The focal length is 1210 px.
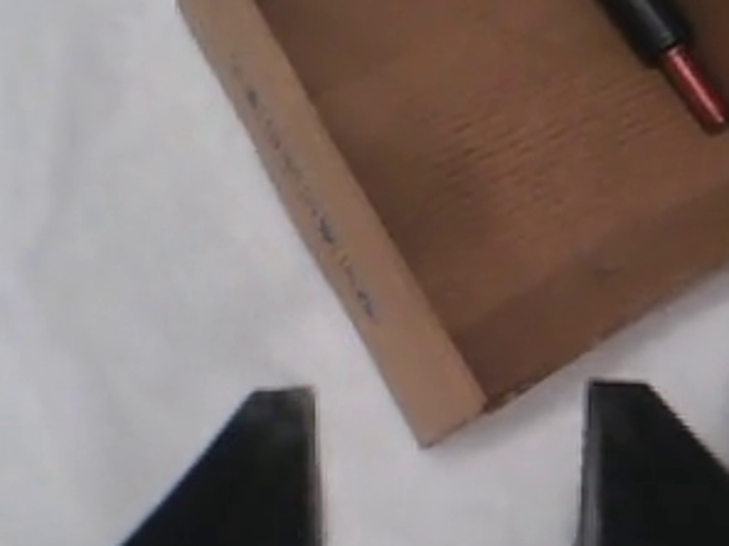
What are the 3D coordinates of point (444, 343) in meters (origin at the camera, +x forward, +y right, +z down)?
(0.287, 0.019, 0.016)

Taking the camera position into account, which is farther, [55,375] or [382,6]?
[382,6]

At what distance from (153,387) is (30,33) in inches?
4.17

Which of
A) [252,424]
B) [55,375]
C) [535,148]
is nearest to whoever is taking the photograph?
[252,424]

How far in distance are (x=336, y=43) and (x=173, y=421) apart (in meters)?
0.12

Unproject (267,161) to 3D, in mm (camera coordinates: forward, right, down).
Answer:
(340, -27, -31)

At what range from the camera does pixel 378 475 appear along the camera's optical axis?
327 mm

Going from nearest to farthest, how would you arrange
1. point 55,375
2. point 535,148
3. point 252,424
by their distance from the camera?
point 252,424
point 55,375
point 535,148

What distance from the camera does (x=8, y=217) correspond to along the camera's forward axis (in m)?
0.33

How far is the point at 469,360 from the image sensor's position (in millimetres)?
340

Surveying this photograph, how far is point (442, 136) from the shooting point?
358 millimetres

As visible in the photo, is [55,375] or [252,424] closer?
[252,424]

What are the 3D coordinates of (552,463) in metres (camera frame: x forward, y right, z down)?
(0.337, 0.052, 0.052)

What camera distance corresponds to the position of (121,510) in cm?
31.2

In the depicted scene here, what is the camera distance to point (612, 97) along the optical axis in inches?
14.69

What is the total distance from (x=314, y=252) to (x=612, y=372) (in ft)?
0.30

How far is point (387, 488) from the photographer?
1.072 feet

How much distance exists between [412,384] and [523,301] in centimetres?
5.1

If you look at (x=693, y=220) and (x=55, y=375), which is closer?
(x=55, y=375)

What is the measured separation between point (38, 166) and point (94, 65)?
0.03m

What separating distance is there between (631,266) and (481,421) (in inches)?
2.62

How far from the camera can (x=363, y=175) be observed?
34.9 cm

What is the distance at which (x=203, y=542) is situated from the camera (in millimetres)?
90
